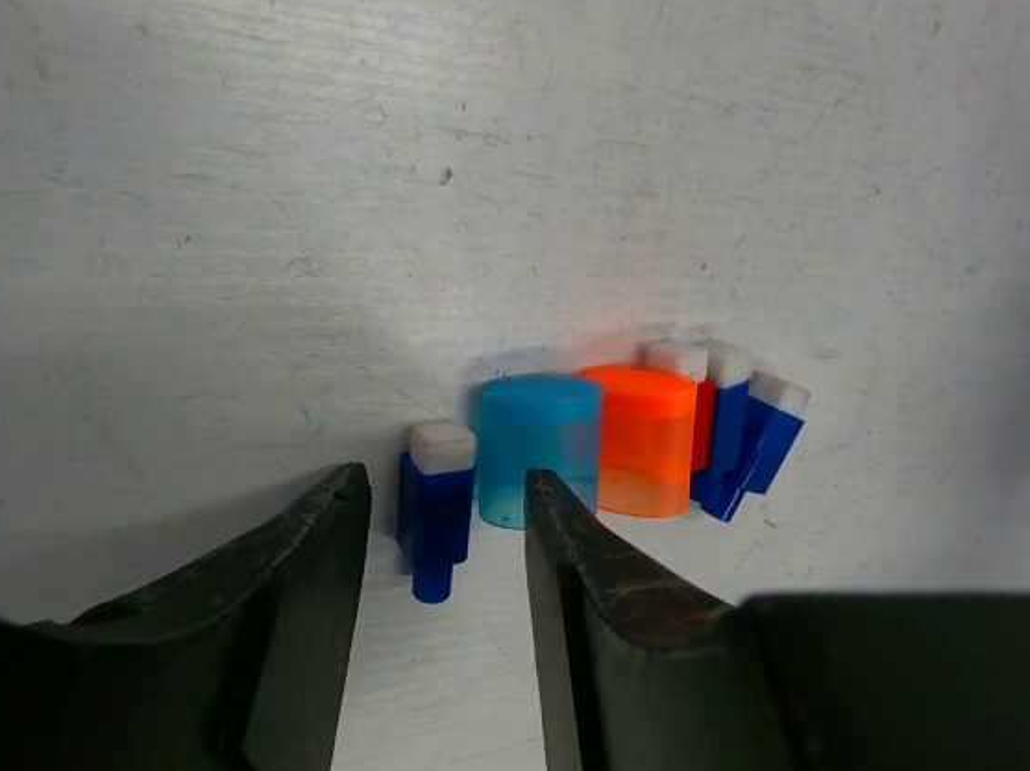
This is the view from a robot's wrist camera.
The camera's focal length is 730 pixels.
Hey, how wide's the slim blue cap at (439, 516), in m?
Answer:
0.015 metres
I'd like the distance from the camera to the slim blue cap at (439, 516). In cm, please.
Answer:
15.0 centimetres
